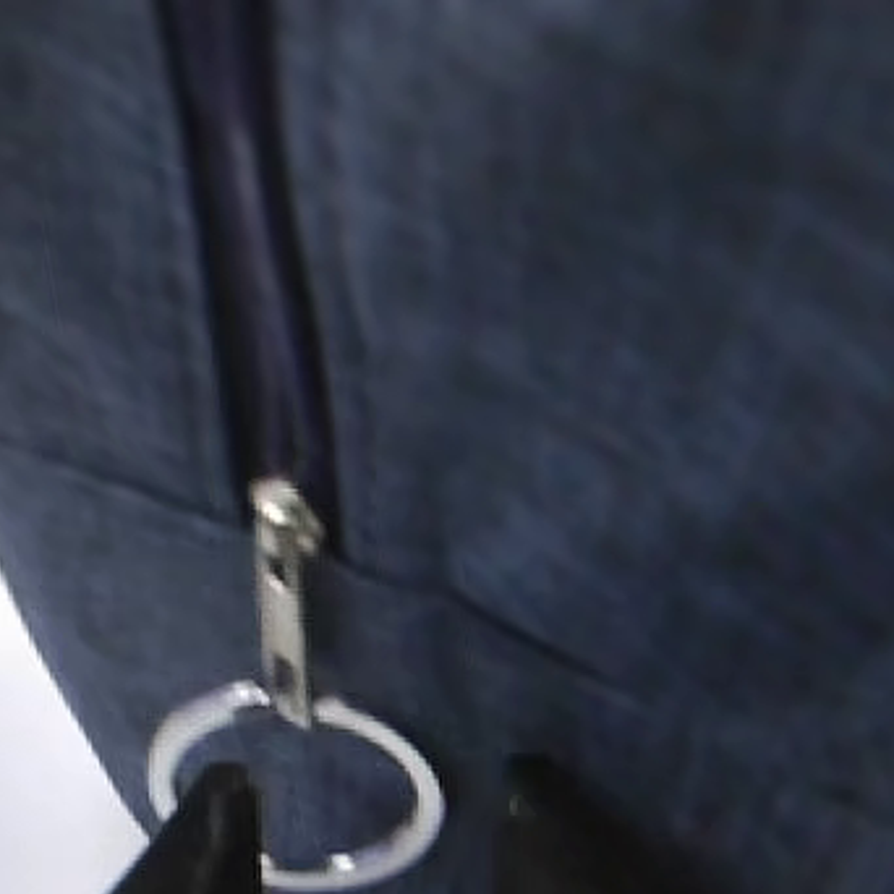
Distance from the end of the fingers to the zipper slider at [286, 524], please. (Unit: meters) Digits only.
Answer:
0.034
